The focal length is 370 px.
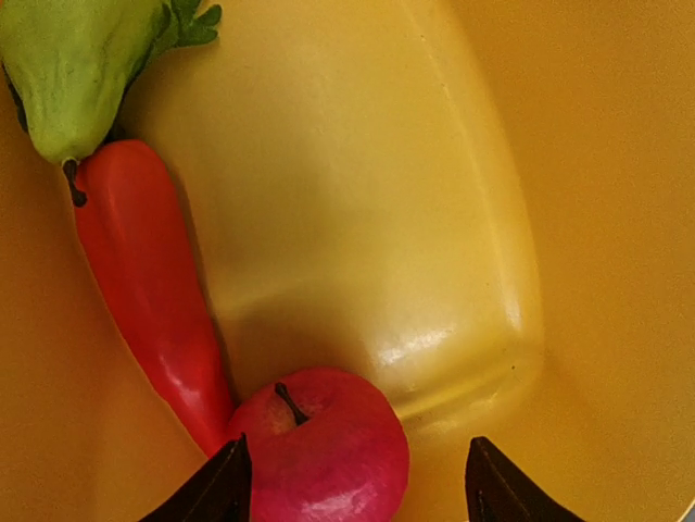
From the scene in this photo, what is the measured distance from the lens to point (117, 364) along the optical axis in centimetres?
13.0

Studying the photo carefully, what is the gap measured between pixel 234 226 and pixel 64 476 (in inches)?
4.60

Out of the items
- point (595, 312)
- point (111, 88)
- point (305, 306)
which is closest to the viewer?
point (111, 88)

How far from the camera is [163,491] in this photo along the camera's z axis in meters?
0.118

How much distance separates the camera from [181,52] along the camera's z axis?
0.127 m

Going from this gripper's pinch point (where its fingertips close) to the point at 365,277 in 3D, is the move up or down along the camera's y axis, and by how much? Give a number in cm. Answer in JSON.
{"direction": "up", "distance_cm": 4.9}

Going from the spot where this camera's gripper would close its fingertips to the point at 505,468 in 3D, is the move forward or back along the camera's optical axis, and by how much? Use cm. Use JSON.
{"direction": "back", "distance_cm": 2.0}

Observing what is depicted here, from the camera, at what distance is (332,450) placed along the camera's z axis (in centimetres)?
11.0

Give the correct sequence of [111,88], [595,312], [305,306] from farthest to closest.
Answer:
[305,306] → [595,312] → [111,88]

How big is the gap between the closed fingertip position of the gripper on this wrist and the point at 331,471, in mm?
20

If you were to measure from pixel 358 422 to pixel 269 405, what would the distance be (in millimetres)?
37

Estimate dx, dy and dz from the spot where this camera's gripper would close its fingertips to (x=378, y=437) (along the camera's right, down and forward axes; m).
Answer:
(0.007, 0.005, 0.024)

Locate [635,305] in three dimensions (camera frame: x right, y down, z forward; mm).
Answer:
(97, 13, 100)

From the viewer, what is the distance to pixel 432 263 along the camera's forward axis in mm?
160

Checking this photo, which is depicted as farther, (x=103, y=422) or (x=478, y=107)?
(x=478, y=107)

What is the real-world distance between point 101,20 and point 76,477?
0.145 meters

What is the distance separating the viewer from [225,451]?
0.082 metres

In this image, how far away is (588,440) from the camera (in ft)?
0.424

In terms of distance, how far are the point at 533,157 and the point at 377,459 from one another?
127 millimetres

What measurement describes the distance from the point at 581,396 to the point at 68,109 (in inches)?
9.02

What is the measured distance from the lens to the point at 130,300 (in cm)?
11.5

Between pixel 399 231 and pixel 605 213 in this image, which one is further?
pixel 399 231

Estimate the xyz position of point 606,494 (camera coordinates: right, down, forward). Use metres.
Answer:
(0.103, 0.092, 0.106)

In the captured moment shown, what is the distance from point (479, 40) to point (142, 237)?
0.149 meters

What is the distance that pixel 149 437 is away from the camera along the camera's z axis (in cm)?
12.8

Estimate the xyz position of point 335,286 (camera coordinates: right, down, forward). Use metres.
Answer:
(-0.008, 0.008, 0.158)

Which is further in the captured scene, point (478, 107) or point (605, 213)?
point (478, 107)
